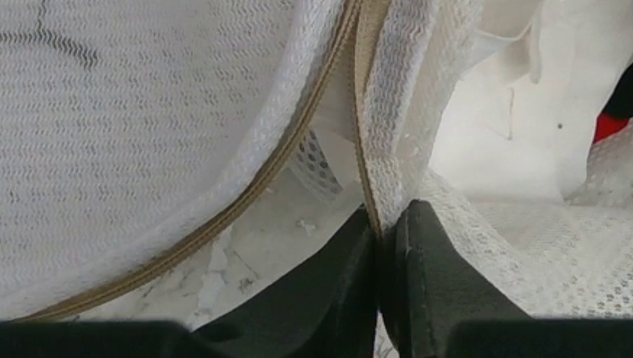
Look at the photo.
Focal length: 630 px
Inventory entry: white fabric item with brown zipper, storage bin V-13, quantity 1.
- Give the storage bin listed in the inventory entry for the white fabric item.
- Bin V-13
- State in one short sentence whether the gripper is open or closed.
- The gripper is closed on the edge of the fabric.
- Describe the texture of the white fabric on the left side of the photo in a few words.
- Fine mesh with rows of tiny holes
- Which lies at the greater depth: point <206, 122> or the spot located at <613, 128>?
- the spot located at <613, 128>
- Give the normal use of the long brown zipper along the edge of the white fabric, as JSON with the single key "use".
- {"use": "opening and closing a fabric item"}
